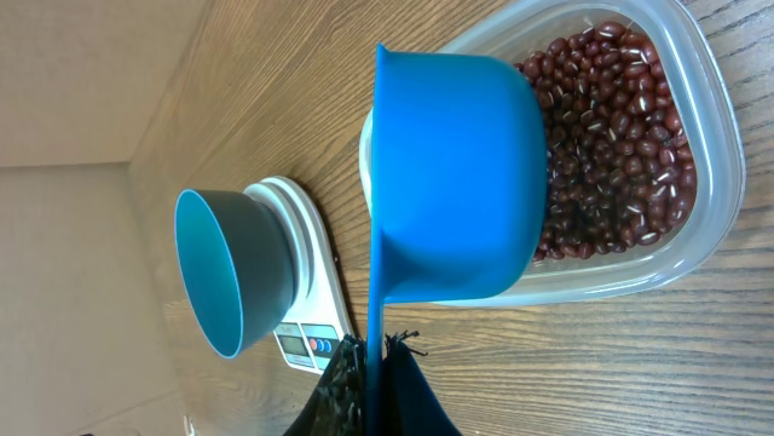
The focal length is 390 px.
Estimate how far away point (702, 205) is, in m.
0.12
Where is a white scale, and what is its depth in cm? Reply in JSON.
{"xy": [310, 332], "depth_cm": 41.6}
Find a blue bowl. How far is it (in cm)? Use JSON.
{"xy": [235, 260], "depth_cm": 31.5}
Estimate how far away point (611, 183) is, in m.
0.16
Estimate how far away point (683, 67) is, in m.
0.12
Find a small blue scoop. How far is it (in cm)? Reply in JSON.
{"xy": [457, 158], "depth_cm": 9.7}
